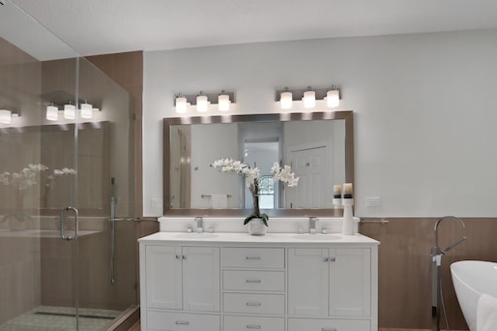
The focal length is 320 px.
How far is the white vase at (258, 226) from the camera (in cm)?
272.1
